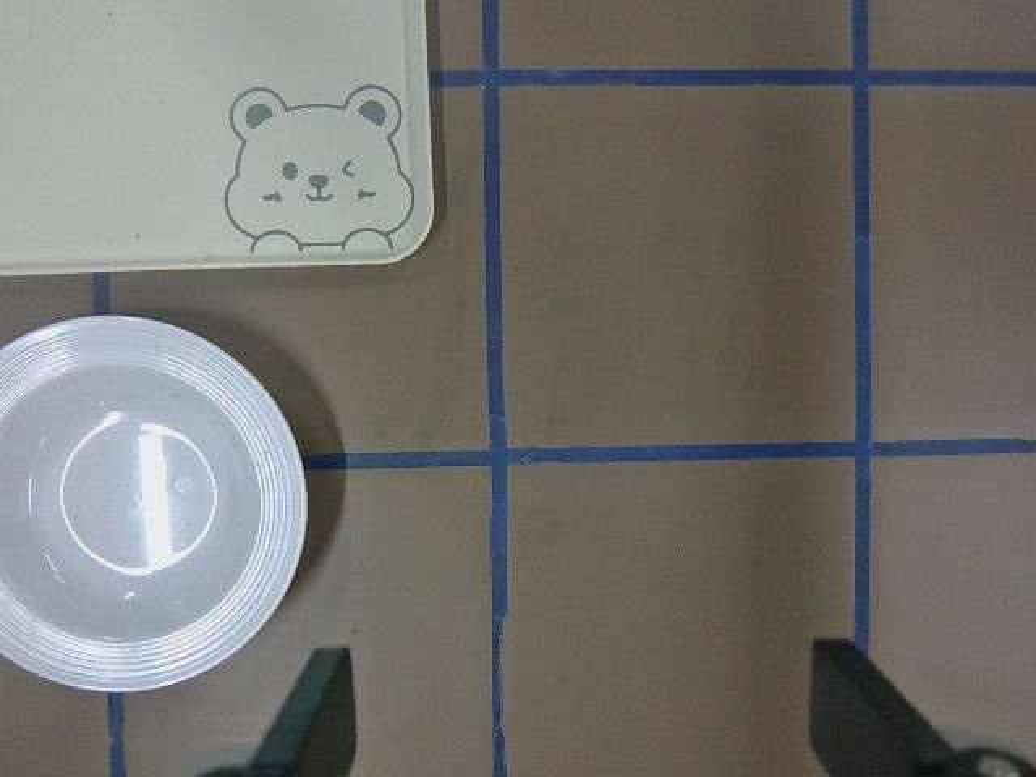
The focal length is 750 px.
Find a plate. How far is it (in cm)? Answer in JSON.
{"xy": [152, 484], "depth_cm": 46.7}
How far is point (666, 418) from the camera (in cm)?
48.4
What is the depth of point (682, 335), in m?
0.482
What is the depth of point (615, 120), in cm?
47.4
